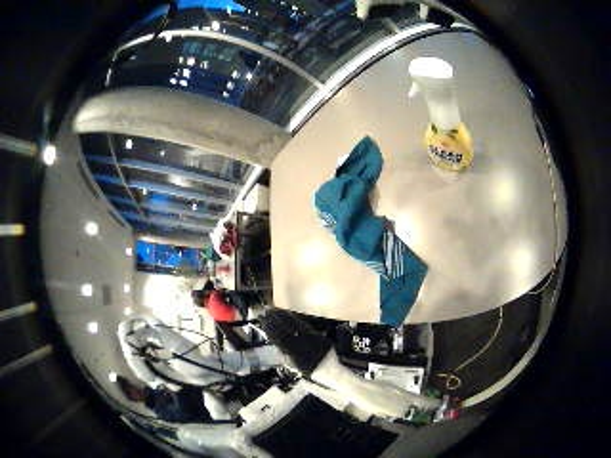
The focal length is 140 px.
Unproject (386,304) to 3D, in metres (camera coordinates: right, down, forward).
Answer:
(0.195, 0.188, 0.288)

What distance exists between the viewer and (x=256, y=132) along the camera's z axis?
4.727 ft

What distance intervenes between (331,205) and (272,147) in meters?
1.597

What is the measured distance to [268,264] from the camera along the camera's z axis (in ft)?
6.871

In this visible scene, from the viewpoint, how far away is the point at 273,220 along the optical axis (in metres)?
0.829

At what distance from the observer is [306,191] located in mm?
628

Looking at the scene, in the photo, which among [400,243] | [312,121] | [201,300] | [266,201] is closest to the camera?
[400,243]

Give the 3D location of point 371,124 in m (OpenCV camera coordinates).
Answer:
(0.229, -0.347, 0.403)

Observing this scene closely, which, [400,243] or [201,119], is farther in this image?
[201,119]

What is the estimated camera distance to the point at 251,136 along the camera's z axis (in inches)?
56.33

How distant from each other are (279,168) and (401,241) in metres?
0.808

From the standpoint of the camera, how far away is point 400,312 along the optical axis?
262 mm

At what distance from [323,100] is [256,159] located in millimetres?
1100

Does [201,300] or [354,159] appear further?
[201,300]

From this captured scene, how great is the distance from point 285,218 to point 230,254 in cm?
126.7

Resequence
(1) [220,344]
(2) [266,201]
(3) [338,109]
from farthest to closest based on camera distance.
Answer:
(2) [266,201] > (1) [220,344] > (3) [338,109]

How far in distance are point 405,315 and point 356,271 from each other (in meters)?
0.177

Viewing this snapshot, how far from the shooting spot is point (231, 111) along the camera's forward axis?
3.990 feet

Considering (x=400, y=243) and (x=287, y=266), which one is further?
(x=287, y=266)

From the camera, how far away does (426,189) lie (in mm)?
269

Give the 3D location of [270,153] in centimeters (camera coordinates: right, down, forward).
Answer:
(-43.4, -91.1, 167.4)

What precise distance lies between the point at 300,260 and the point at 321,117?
71.1cm

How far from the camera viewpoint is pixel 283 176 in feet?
2.696
